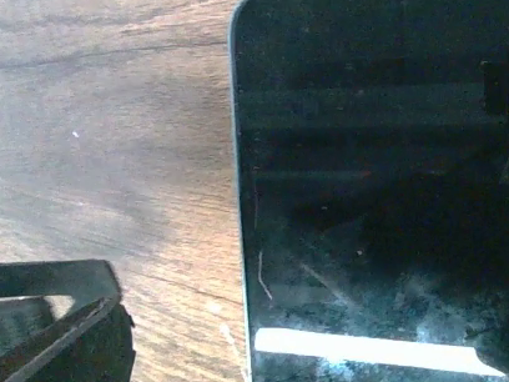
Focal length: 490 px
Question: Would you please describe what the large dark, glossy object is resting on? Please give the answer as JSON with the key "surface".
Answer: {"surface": "a flat brown surface with a visible grain"}

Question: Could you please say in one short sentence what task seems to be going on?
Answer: The gripper seems to be positioned near a dark, glossy flat object, perhaps to pick it up or touch it.

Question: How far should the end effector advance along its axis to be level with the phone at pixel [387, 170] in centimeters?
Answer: Around 2.5 centimetres to go.

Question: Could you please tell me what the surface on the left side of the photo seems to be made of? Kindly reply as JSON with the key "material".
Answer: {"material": "wood or a wood-look finish"}

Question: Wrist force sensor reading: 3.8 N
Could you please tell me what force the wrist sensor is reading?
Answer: 3.8 N

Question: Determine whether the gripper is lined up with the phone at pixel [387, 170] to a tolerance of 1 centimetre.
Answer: no

